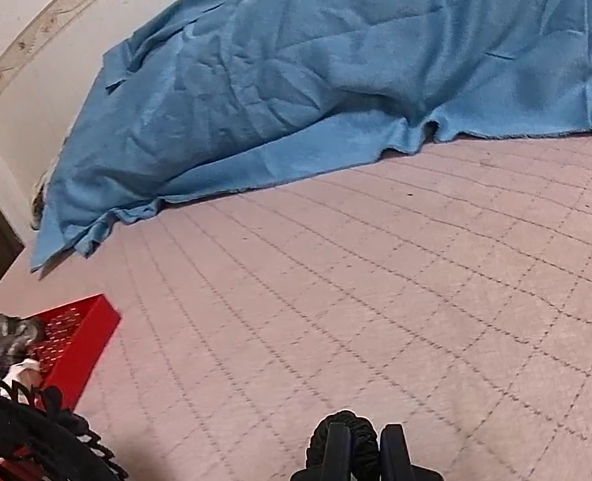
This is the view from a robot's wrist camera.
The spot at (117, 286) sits 46.2 cm from the camera.
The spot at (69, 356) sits 31.2 cm from the camera.
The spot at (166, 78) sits 63.7 cm from the camera.
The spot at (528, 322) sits 20.2 cm from the camera.
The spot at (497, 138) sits 41.7 cm from the camera.
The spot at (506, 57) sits 44.1 cm from the camera.
